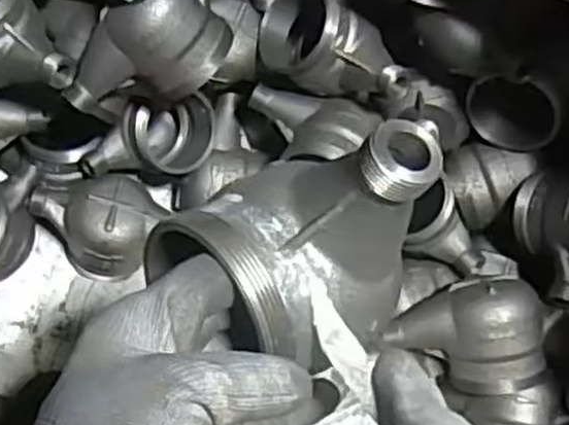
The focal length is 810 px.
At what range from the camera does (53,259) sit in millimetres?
779

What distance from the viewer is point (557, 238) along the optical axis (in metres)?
0.659

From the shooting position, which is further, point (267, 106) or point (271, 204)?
point (267, 106)

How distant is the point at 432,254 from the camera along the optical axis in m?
0.728

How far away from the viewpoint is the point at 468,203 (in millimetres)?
716

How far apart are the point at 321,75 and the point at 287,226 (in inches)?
15.73

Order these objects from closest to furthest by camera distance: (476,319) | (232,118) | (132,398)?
(132,398) → (476,319) → (232,118)

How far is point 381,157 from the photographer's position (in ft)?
0.859

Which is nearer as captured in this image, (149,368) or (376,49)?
(149,368)

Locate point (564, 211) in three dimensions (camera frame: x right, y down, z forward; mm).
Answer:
(216, -1, 653)

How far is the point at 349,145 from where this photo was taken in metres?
0.684

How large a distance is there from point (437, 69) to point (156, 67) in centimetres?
24.2

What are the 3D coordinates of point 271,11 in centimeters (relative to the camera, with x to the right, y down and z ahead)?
(-1.2, -17.3, 69.9)

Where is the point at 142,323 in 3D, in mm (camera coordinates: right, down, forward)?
(-47, 37, 265)

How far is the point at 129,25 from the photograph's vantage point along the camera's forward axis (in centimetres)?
58.4

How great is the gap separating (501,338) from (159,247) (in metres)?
0.406

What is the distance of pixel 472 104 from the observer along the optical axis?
27.70 inches

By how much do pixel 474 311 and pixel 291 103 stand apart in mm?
231

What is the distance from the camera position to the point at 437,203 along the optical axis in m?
0.704

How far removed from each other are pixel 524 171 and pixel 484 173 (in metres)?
0.032

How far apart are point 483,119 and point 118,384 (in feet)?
1.744

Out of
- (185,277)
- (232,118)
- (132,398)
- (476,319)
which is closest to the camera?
(132,398)
